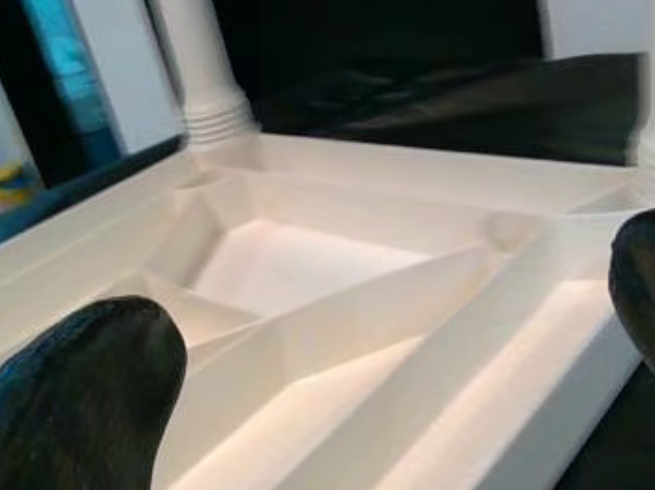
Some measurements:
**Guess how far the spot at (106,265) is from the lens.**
Somewhere near 0.435 meters.

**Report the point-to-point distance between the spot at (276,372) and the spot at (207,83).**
Estimated: 0.246 meters.

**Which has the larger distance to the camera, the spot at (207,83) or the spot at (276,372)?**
The more distant is the spot at (207,83).

